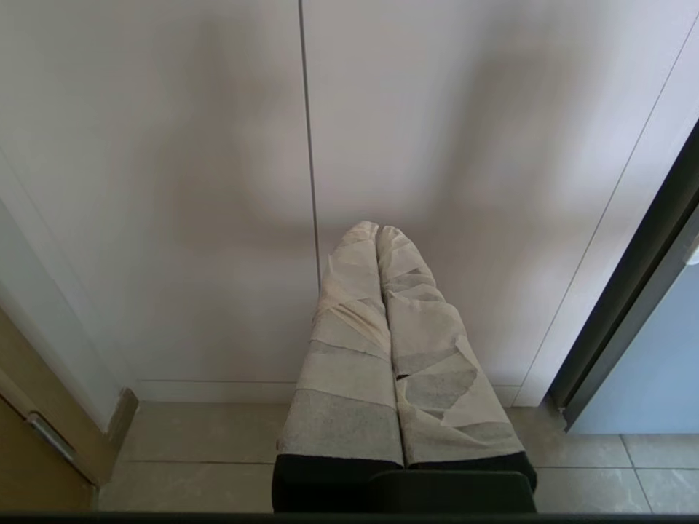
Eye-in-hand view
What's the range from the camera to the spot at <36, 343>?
70.8 cm, roughly.
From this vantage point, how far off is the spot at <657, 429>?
Around 107.6 cm.
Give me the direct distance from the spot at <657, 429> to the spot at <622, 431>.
The distance is about 7.4 cm.
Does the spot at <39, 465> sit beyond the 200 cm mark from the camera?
No.
